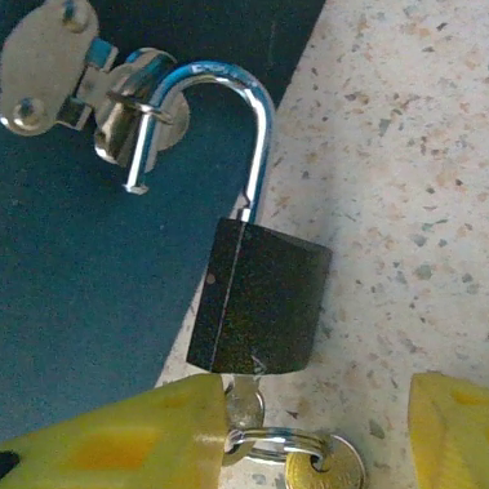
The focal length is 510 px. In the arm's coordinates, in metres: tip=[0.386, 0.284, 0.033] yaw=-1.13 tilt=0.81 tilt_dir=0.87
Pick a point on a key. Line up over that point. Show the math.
Key: pixel (325, 487)
Going straight down, the gripper lands at: (353, 390)
Offset right in the picture ≈ -0.007 m
Offset up in the picture ≈ -0.020 m
Picture right, in the arm's axes = (cos(yaw), sin(yaw)) = (cos(-1.13), sin(-1.13)) = (0.427, -0.904)
Picture up, in the arm's axes = (-sin(yaw), cos(yaw)) = (0.904, 0.427)
Move = offset right × picture right + offset up × picture up = -0.007 × (0.427, -0.904) + (-0.020) × (0.904, 0.427) = (-0.021, -0.002) m
Goal = tip + move = (0.386, 0.284) + (-0.021, -0.002) = (0.365, 0.282) m
Length of the move = √((-0.021)² + (-0.002)²) = 0.021 m
Lined up to begin with (within 0.02 m)? 0.021 ≥ 0.02, so no
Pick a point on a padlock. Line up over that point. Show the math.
Padlock: pixel (257, 321)
Going straight down, the gripper lands at: (353, 390)
Offset right in the picture ≈ -0.011 m
Offset up in the picture ≈ 0.014 m
Picture right, in the arm's axes = (cos(yaw), sin(yaw)) = (cos(-1.13), sin(-1.13)) = (0.427, -0.904)
Picture up, in the arm's axes = (-sin(yaw), cos(yaw)) = (0.904, 0.427)
Move = offset right × picture right + offset up × picture up = -0.011 × (0.427, -0.904) + 0.014 × (0.904, 0.427) = (0.008, 0.016) m
Goal = tip + move = (0.386, 0.284) + (0.008, 0.016) = (0.394, 0.300) m
Length of the move = √(0.008² + 0.016²) = 0.018 m
Lined up to begin with (within 0.02 m)? 0.018 < 0.02, so yes
